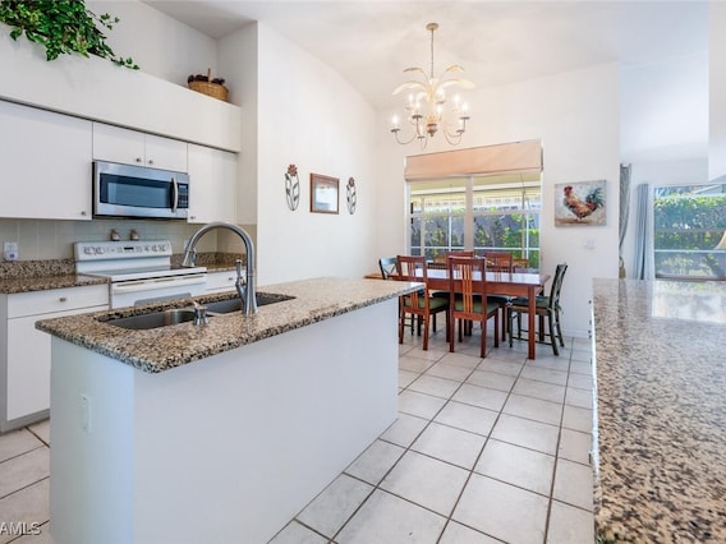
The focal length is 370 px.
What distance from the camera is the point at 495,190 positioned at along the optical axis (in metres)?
4.94

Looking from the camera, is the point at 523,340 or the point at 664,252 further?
the point at 664,252

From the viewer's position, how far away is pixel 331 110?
15.1 feet

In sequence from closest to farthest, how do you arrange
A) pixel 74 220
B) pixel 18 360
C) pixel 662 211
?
pixel 18 360
pixel 74 220
pixel 662 211

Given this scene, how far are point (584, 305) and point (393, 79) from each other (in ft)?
11.7

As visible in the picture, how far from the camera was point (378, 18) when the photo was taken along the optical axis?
3366mm

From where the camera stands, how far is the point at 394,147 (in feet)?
18.2

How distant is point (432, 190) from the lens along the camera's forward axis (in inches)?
216

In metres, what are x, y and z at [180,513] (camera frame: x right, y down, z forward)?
(-0.56, 0.75, 1.15)

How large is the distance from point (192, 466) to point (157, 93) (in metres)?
2.92

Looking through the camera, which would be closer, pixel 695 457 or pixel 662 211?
pixel 695 457

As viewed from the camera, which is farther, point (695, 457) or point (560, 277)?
point (560, 277)

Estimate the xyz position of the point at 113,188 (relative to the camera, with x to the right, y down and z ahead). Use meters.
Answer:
(-1.84, -0.62, 2.75)

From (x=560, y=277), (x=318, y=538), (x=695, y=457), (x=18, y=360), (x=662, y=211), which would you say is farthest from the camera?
(x=662, y=211)

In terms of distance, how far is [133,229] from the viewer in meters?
3.23

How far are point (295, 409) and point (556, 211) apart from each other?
4.06 metres

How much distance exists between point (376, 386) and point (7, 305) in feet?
7.19

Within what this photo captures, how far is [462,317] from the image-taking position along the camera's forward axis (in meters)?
3.76

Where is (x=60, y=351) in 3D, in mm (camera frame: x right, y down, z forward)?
(-1029, 272, 1271)

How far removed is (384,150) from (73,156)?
13.0 ft

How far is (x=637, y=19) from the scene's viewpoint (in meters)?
3.30

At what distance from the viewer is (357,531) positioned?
151 centimetres

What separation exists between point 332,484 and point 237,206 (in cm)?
279
